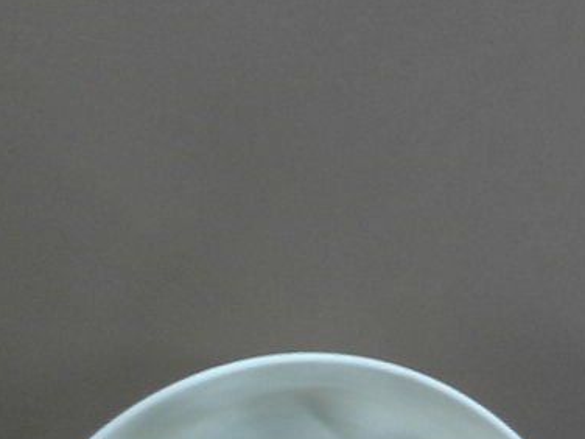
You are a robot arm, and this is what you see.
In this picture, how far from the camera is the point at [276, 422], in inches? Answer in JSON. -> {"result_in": 6.7}
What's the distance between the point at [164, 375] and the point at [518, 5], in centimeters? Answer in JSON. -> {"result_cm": 13.6}
